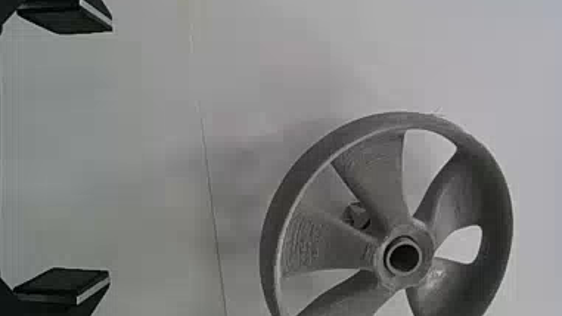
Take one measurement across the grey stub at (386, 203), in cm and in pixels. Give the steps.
True size ≈ 19.4 cm
Endpoints: (386, 114), (386, 300)
Size in the image = 300 - 114 = 186 px
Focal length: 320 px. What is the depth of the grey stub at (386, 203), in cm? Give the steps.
Depth = focal length · true size / size in the image = 320 · 19.4 / 186 = 33.4 cm
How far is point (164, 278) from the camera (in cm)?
42.2
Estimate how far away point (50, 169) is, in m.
0.387
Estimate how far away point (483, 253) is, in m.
0.379
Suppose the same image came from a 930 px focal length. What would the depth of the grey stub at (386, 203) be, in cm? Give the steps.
Depth = focal length · true size / size in the image = 930 · 19.4 / 186 = 97.0 cm
